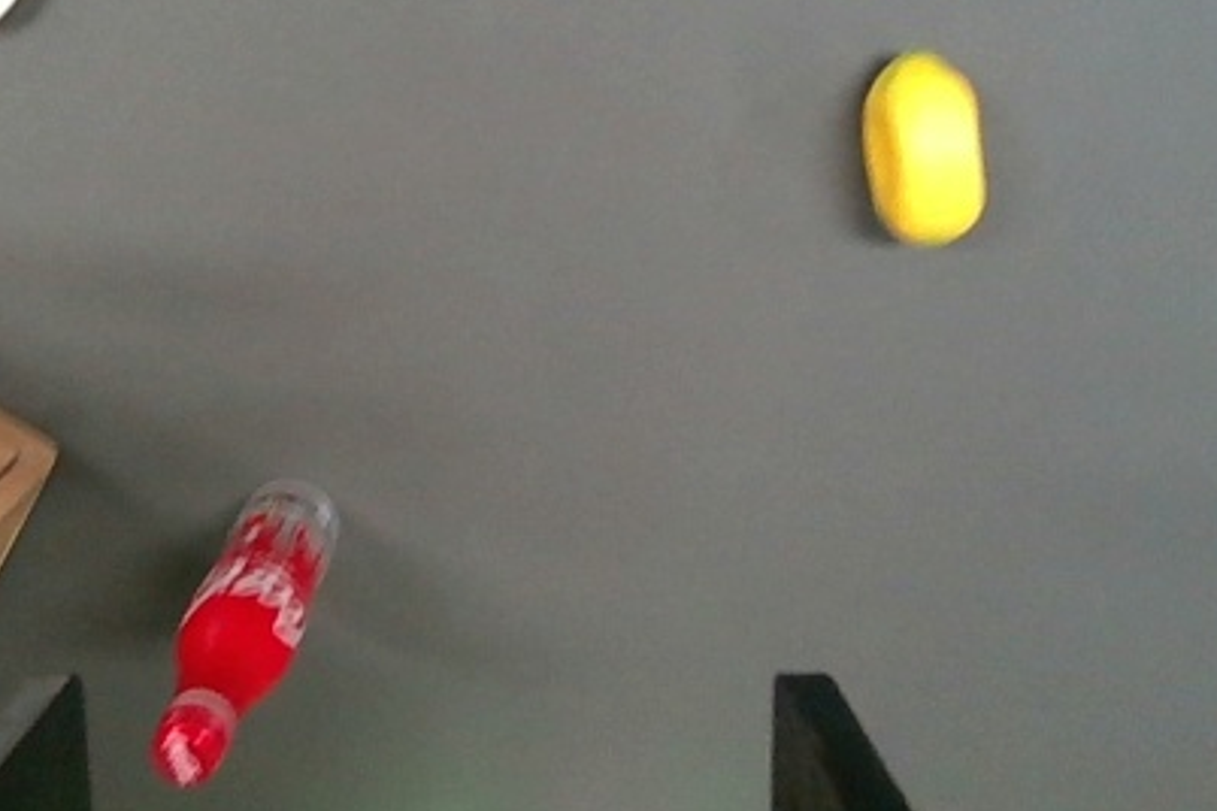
the bottle width: 5.0 centimetres
